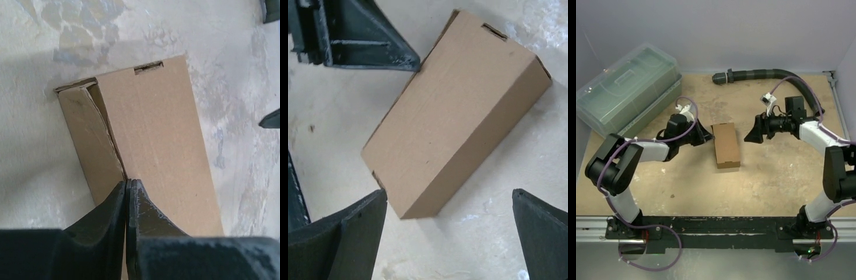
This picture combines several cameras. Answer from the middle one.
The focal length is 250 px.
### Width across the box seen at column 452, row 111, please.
about 105 mm

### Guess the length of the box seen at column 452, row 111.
about 179 mm

